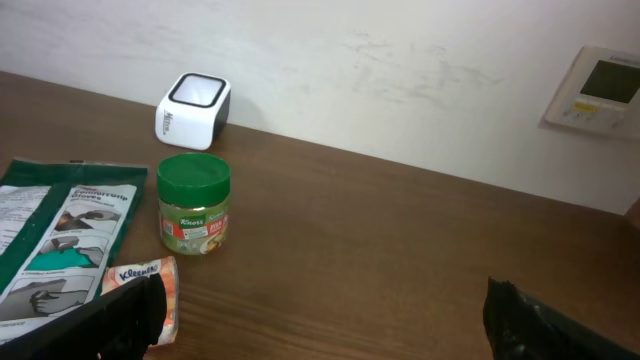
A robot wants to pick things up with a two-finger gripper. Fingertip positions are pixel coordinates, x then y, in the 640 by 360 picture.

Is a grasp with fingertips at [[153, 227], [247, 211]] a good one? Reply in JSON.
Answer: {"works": false, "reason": "slips"}

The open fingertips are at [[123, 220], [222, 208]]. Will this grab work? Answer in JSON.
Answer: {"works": false, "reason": "finger_hits_object"}

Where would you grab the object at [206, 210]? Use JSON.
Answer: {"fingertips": [[145, 195], [239, 195]]}

